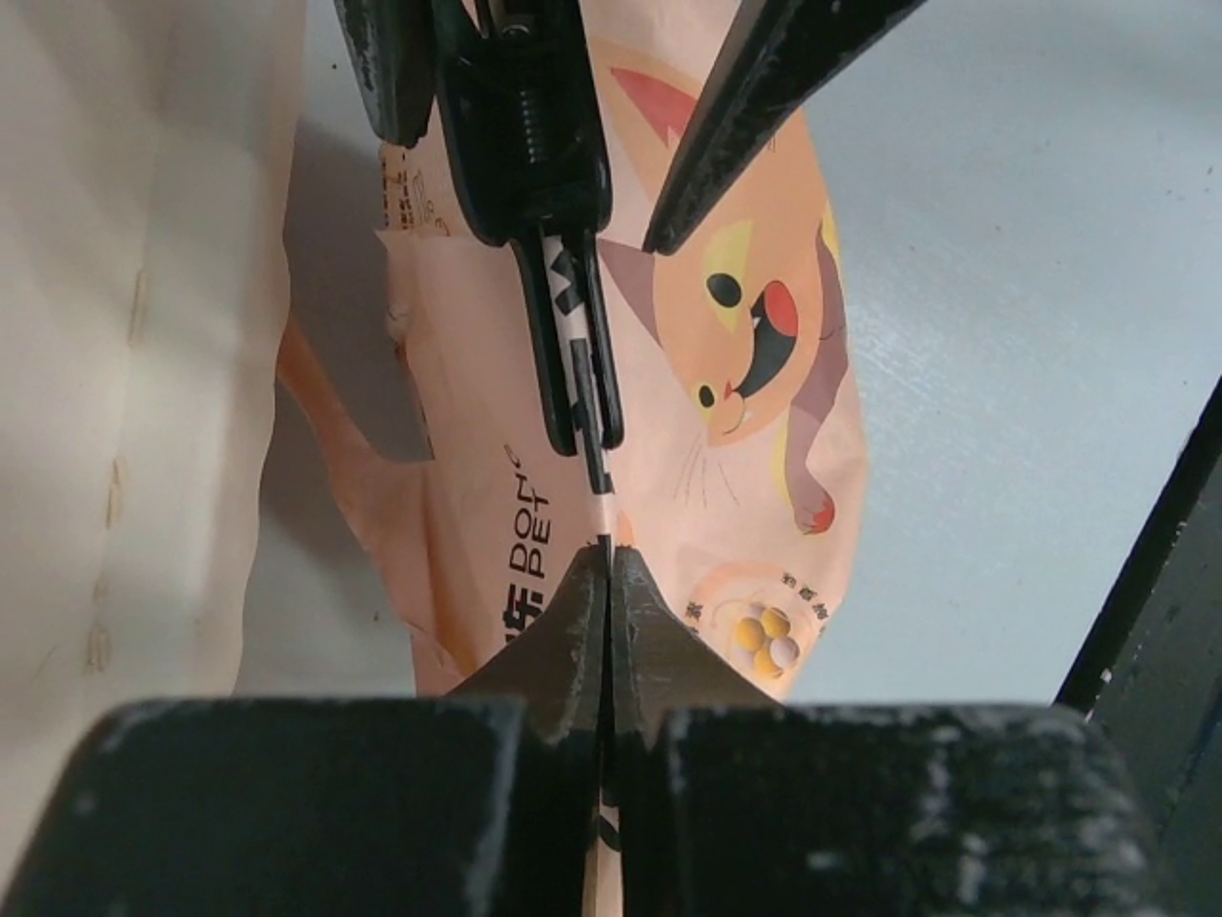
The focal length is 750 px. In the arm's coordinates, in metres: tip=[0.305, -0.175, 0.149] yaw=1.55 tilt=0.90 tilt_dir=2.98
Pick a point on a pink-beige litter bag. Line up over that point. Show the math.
Pink-beige litter bag: at (739, 459)
Spot straight below the gripper: (551, 511)
Gap right in the image ≈ 0.038 m
Gap up in the image ≈ 0.019 m
Image right, in the arm's axes = (cos(yaw), sin(yaw)) = (cos(1.55), sin(1.55)) = (0.021, 1.000)
Image up, in the arm's axes = (-sin(yaw), cos(yaw)) = (-1.000, 0.021)
Move = gap right × image right + gap up × image up = 0.038 × (0.021, 1.000) + 0.019 × (-1.000, 0.021) = (-0.018, 0.038) m
New position = tip + move = (0.305, -0.175) + (-0.018, 0.038) = (0.287, -0.137) m
Distance to move = √((-0.018)² + 0.038²) = 0.042 m
Lined up before moving (within 0.02 m)? 0.042 ≥ 0.02, so no
